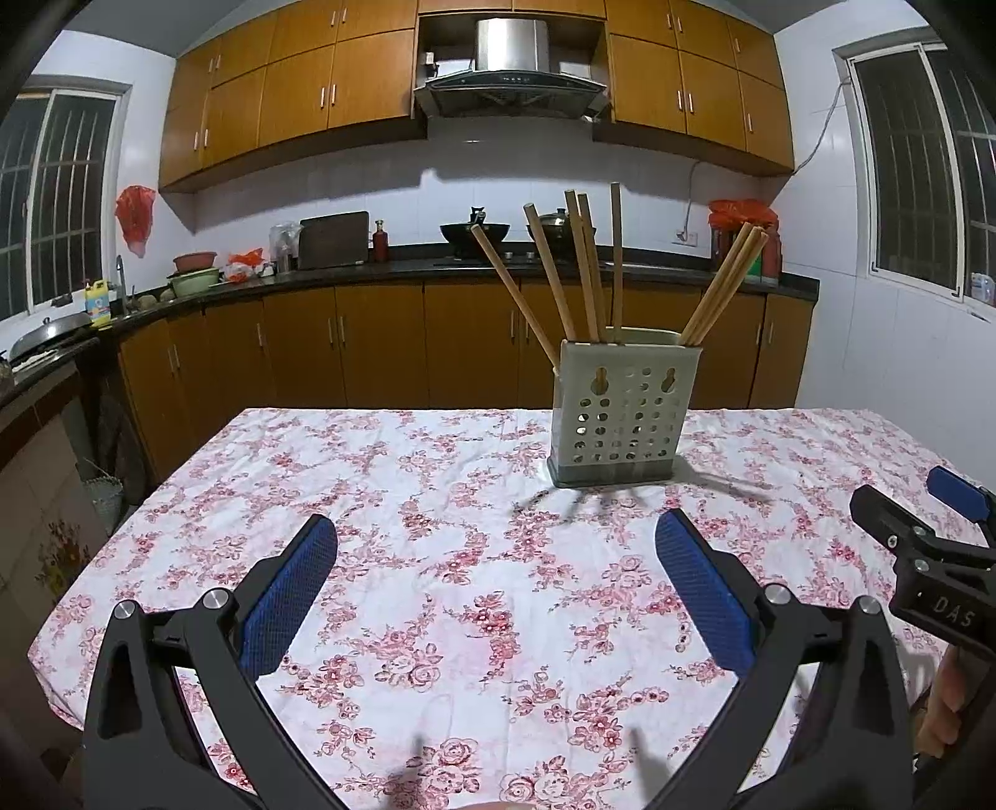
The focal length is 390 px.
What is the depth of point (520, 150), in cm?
172.8
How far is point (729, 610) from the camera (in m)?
0.06
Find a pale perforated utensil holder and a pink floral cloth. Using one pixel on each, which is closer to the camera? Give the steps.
Pale perforated utensil holder: pixel (617, 417), depth ≈ 34.4 cm
Pink floral cloth: pixel (499, 637), depth ≈ 21.3 cm
Depths: 21.3 < 34.4
Closer to the camera: pink floral cloth
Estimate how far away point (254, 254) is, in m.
1.82
